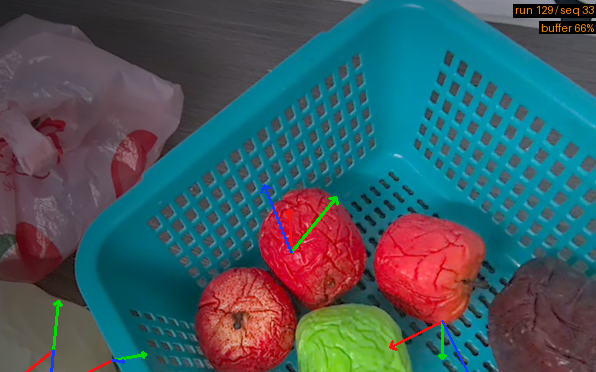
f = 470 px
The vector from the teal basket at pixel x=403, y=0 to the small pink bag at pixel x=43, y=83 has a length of 252 millimeters.
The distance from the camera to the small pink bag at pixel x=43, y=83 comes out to 340 millimeters.
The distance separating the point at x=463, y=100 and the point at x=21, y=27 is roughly 317 millimeters.
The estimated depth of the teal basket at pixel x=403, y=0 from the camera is 300 millimeters.
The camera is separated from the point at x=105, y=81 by 349 millimeters.
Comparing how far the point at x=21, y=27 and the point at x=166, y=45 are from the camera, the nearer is the point at x=21, y=27.
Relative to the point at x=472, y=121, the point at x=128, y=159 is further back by 51 millimeters.
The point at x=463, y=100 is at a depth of 302 millimeters.
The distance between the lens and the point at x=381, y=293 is 318 millimeters.
